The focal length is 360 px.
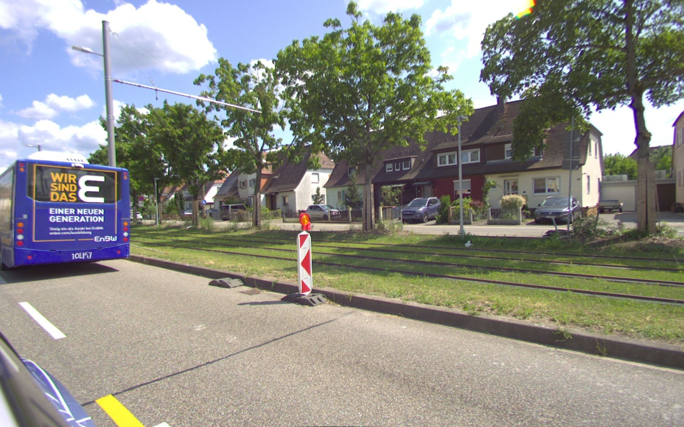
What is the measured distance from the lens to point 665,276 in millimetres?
6776

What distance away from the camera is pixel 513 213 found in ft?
68.4

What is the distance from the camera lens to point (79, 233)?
8.57m

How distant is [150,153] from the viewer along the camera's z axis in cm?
3738

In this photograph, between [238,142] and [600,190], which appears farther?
[600,190]

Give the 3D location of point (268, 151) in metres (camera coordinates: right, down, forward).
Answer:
(-4.84, -4.24, 25.25)

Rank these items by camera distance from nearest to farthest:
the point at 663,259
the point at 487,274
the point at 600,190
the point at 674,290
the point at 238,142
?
the point at 674,290
the point at 487,274
the point at 663,259
the point at 238,142
the point at 600,190

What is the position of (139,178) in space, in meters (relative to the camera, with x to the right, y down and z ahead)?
(-5.36, -0.88, 9.65)

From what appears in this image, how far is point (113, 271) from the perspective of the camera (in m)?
10.3

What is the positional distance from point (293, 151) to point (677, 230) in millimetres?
21520

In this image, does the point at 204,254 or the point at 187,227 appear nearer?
the point at 204,254

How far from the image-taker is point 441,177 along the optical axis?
29.4 m

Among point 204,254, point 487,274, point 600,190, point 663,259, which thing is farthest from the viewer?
point 600,190

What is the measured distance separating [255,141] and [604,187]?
28.9m

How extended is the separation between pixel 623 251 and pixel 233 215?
37.9 m

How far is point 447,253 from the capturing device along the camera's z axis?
11.2 meters

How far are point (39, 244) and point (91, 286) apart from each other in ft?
5.03

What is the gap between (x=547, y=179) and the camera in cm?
2469

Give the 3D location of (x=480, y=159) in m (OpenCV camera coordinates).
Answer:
(11.46, -4.07, 28.34)

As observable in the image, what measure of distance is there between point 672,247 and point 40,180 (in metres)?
15.8

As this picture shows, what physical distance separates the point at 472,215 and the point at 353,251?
1251 cm

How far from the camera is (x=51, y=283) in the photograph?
8402 mm

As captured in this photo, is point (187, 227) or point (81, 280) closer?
point (81, 280)
